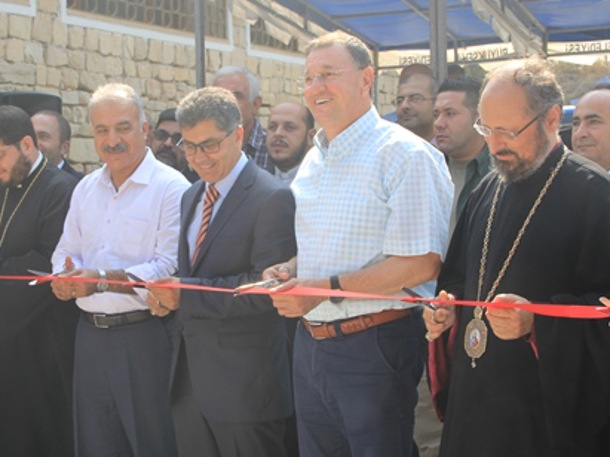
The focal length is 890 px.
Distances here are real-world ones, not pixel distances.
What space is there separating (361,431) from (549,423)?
2.51 ft

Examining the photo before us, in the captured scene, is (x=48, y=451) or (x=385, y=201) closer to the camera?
(x=385, y=201)

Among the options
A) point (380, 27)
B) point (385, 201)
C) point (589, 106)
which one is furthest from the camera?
point (380, 27)

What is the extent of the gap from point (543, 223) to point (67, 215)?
2604 mm

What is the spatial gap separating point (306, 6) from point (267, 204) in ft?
16.1

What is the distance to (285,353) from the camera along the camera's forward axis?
3.90 m

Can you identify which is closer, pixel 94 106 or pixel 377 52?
pixel 94 106

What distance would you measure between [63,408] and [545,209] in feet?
9.54

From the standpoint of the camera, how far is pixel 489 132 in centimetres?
300

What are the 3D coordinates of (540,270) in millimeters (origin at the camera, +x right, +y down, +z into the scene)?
(764, 137, 2895)

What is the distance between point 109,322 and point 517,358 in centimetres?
211

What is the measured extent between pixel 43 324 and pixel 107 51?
20.2ft

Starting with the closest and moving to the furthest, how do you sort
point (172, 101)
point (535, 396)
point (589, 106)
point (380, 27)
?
point (535, 396) → point (589, 106) → point (380, 27) → point (172, 101)

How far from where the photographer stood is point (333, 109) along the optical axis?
355 centimetres

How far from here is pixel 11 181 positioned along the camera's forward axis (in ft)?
15.6

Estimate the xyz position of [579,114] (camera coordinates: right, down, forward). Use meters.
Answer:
(1.26, -0.52, 4.13)

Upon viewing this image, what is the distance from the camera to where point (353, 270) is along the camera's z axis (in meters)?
3.39

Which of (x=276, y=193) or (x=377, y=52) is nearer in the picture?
(x=276, y=193)

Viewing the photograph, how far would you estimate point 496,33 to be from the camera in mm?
9379

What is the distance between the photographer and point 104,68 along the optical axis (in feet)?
33.3

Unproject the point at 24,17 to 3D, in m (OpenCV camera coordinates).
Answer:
(-2.91, -2.19, 9.18)

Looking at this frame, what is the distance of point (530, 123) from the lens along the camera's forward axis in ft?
9.67

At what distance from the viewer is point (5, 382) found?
4566 millimetres
